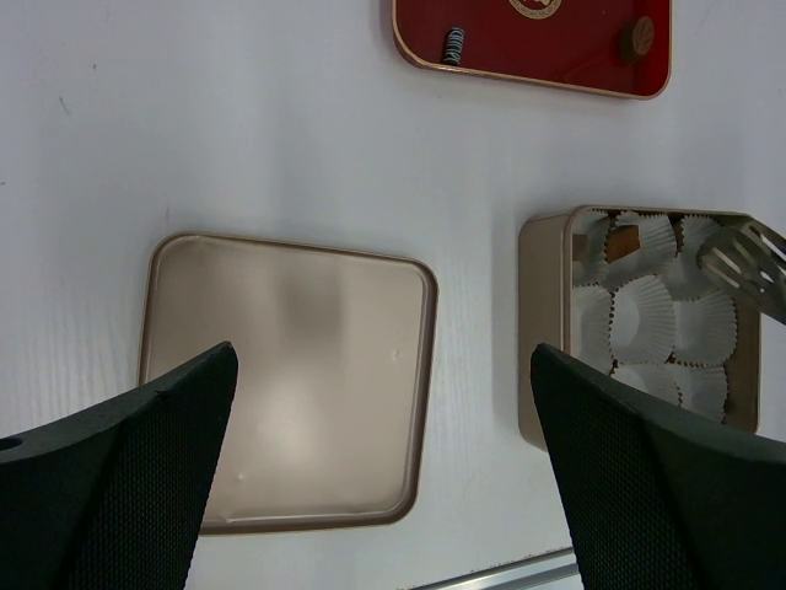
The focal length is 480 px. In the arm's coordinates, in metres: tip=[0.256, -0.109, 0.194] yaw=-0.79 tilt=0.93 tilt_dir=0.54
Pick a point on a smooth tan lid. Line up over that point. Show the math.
Smooth tan lid: pixel (328, 328)
Where the gripper would land: (302, 329)
Error right in the picture: about 0.017 m
Error up in the picture: about 0.000 m
Picture right, in the arm's axes = (cos(yaw), sin(yaw)) = (cos(-0.79), sin(-0.79)) = (0.704, -0.710)
Picture up, in the arm's axes = (-sin(yaw), cos(yaw)) = (0.710, 0.704)
Move = error right * picture right + error up * picture up = 0.017 * (0.704, -0.710) + 0.000 * (0.710, 0.704) = (0.012, -0.012) m
Target = tip + move = (0.256, -0.109) + (0.012, -0.012) = (0.268, -0.121) m
Distance to move = sqrt(0.012^2 + (-0.012)^2) = 0.017 m
Lined up before moving (within 0.02 m)? 0.017 < 0.02, so yes
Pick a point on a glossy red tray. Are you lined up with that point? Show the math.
Glossy red tray: pixel (566, 48)
Where the gripper would land: (302, 329)
Error right in the picture: about 0.205 m
Error up in the picture: about 0.219 m
Picture right, in the arm's axes = (cos(yaw), sin(yaw)) = (cos(-0.79), sin(-0.79)) = (0.704, -0.710)
Picture up, in the arm's axes = (-sin(yaw), cos(yaw)) = (0.710, 0.704)
Move = error right * picture right + error up * picture up = 0.205 * (0.704, -0.710) + 0.219 * (0.710, 0.704) = (0.300, 0.009) m
Target = tip + move = (0.256, -0.109) + (0.300, 0.009) = (0.556, -0.100) m
Distance to move = sqrt(0.300^2 + 0.009^2) = 0.300 m
Lined up (within 0.02 m)? 0.300 >= 0.02, so no
